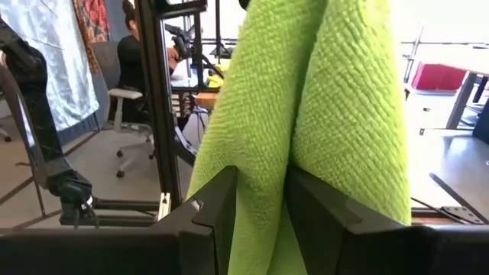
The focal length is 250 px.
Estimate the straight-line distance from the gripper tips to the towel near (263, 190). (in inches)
0.4 in
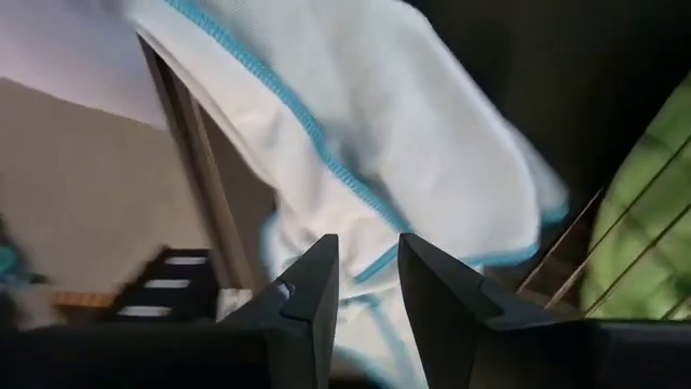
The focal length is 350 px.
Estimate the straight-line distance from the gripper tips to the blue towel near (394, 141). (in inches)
3.0 in
